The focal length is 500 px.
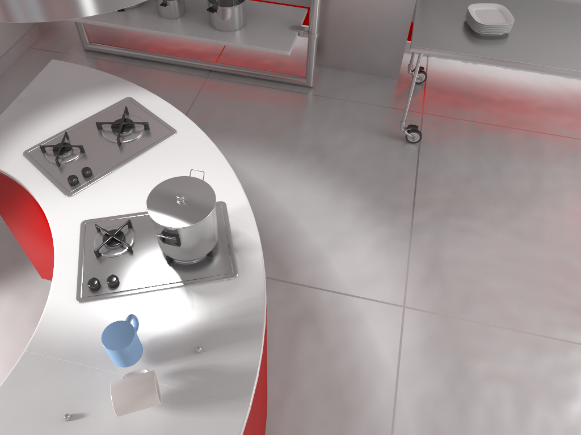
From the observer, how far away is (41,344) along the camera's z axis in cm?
132

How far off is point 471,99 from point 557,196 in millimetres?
932

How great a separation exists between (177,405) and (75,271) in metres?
0.52

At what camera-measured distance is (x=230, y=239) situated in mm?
1546

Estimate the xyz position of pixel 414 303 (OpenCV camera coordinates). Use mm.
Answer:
(600, 416, 2436)

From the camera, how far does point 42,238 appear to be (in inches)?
78.9

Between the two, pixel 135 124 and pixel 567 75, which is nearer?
pixel 135 124

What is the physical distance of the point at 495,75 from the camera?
365 centimetres

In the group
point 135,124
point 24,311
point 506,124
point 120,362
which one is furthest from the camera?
point 506,124

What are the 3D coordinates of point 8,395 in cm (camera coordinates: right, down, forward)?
(-69, 44, 123)

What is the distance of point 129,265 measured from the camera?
147cm

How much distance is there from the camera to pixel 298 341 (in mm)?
2290

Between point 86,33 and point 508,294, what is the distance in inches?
127

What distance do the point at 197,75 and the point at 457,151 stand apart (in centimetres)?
183

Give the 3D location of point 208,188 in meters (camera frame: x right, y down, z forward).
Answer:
(-0.23, -0.08, 1.41)

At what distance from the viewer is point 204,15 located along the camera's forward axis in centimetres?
326

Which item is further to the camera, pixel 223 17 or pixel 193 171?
pixel 223 17

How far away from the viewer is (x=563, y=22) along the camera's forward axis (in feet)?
9.27

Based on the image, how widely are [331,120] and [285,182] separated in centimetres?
64

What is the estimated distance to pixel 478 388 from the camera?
2.18 m

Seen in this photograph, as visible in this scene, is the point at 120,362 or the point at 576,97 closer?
the point at 120,362

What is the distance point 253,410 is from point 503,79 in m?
3.19

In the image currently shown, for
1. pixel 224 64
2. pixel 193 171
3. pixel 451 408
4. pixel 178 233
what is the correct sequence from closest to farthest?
pixel 178 233 → pixel 193 171 → pixel 451 408 → pixel 224 64
